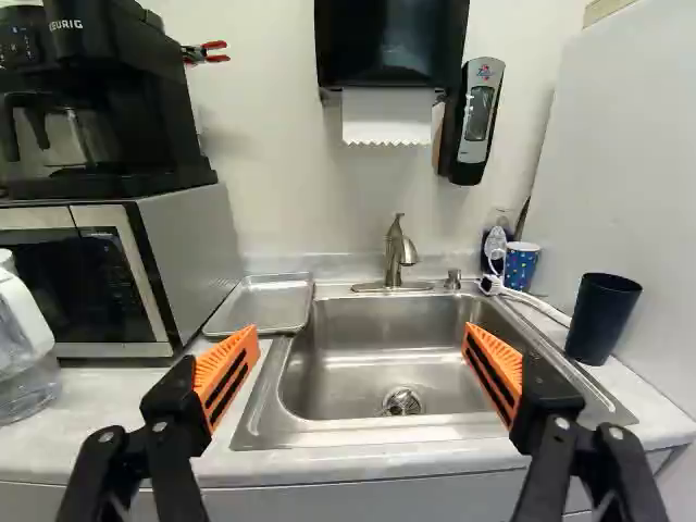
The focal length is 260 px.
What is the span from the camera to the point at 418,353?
32.13 inches

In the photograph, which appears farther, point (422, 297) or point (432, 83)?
point (422, 297)

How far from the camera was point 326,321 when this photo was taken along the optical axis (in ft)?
2.586

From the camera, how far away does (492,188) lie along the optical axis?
2.710ft

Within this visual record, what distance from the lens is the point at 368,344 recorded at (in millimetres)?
817

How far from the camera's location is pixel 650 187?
0.456 metres

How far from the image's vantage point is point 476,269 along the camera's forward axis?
902 millimetres

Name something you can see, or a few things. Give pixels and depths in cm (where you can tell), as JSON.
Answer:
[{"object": "glass carafe", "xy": [96, 137]}, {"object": "sink", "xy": [370, 353], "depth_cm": 81.4}, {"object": "white cable", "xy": [538, 307]}, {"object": "metal tray", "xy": [263, 305], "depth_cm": 71.8}, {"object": "black cup", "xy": [601, 319], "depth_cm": 46.8}, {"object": "blue patterned cup", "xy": [523, 265], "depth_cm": 73.9}]

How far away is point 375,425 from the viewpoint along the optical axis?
0.400 metres

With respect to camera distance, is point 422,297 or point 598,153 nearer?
point 598,153

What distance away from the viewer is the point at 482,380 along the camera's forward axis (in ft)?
0.498

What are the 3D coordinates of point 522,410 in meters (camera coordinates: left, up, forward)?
(-0.073, -0.062, 0.114)

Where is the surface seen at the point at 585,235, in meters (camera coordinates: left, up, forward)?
(-0.531, 0.084, 0.596)

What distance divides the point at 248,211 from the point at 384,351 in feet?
2.016

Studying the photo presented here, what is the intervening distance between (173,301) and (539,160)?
0.995 metres

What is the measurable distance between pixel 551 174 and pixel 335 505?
2.912ft

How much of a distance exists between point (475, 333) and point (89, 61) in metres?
0.634
